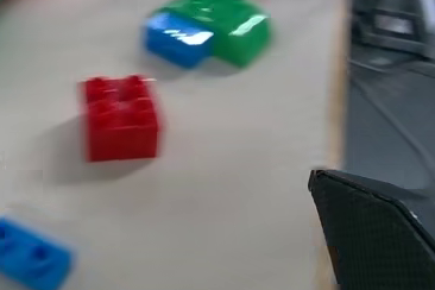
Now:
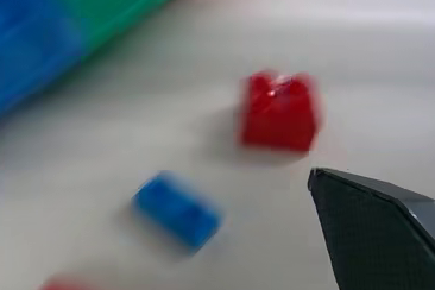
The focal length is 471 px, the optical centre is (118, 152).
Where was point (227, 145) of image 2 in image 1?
[70, 164]
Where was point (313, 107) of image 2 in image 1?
[153, 108]
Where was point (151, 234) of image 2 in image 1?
out of view
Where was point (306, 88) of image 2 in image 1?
[145, 90]
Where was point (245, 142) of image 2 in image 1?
[90, 157]
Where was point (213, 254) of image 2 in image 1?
out of view
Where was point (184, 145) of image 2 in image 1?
[24, 172]
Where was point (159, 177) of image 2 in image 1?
out of view
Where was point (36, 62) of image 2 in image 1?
out of view
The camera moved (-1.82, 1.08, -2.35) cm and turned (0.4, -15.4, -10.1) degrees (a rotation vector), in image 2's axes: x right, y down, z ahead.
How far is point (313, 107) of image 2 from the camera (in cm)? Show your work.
Match in image 1: (153, 108)
Lens distortion: small
With the camera's turn undone = (153, 108) rotated by (-0.4, 15.4, 10.1) degrees = (293, 128)
Disparity in y = 128 - 107 = 21 px
Pixels from centre = 128 - 152 = -24 px
Depth = (focal length * move down - pixels from centre * move ahead) / disparity = (471 * 1.08 - (-24) * (-2.35)) / 21 = (508.68 - 56.4) / 21 = 452.28 / 21 = 21.5 cm
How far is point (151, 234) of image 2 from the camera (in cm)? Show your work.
Match in image 1: out of view, so can't triangulate
Depth by eye: about 18.5 cm
